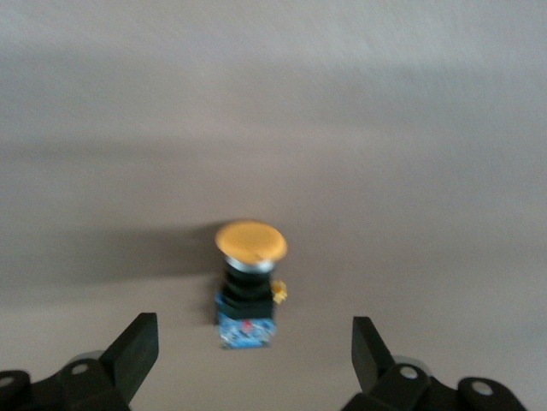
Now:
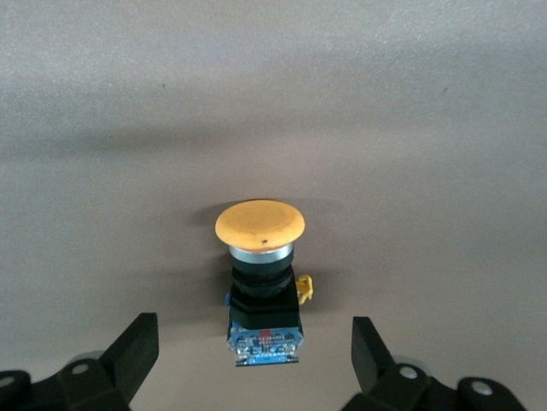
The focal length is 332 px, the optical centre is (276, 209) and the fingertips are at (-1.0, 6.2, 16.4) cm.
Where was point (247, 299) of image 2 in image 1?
[236, 297]
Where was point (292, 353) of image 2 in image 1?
[266, 339]
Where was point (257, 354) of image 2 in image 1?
[239, 339]
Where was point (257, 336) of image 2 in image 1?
[240, 325]
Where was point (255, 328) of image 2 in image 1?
[239, 319]
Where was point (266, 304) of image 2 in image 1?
[250, 301]
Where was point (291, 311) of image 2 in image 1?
[268, 307]
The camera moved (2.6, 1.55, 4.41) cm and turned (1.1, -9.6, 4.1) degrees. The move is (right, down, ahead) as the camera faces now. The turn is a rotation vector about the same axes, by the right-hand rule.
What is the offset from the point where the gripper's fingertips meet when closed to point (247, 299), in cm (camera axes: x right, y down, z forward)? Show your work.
Match in image 1: (236, 297)
Lens distortion: small
Without the rotation = (236, 297) rotated by (-1.1, 9.6, -4.1) degrees = (298, 304)
Disparity in x = 298 - 247 = 51 px
Pixels from centre = 298 - 276 = 22 px
Depth = (focal length * move right - pixels from centre * move ahead) / disparity = (332 * 2.6 - 22 * 4.41) / 51 = (863.2 - 97.02) / 51 = 766.18 / 51 = 15.0 cm
Right of the camera = (x - centre x) * depth / focal length = (247 - 276) * 15.0 / 332 = -1.3 cm
Down from the camera = (y - centre y) * depth / focal length = (299 - 209) * 15.0 / 332 = 4.1 cm
Offset = (right, down, depth) - fingertips = (-1.3, 4.1, 15.0) - (-1.0, 6.2, 16.4) = (-0.3, -2.1, -1.4) cm
If I closed now, would that point be between the fingertips? no
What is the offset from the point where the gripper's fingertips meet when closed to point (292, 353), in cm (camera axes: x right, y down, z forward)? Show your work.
Match in image 1: (266, 339)
Lens distortion: small
Without the rotation = (266, 339) rotated by (-1.1, 9.6, -4.1) degrees = (332, 346)
Disparity in x = 332 - 292 = 40 px
Pixels from centre = 332 - 276 = 56 px
Depth = (focal length * move right - pixels from centre * move ahead) / disparity = (332 * 2.6 - 56 * 4.41) / 40 = (863.2 - 246.96) / 40 = 616.24 / 40 = 15.4 cm
Right of the camera = (x - centre x) * depth / focal length = (292 - 276) * 15.4 / 332 = 0.7 cm
Down from the camera = (y - centre y) * depth / focal length = (353 - 209) * 15.4 / 332 = 6.7 cm
Offset = (right, down, depth) - fingertips = (0.7, 6.7, 15.4) - (-1.0, 6.2, 16.4) = (1.7, 0.5, -1.0) cm
If I closed now, would that point be between the fingertips? yes
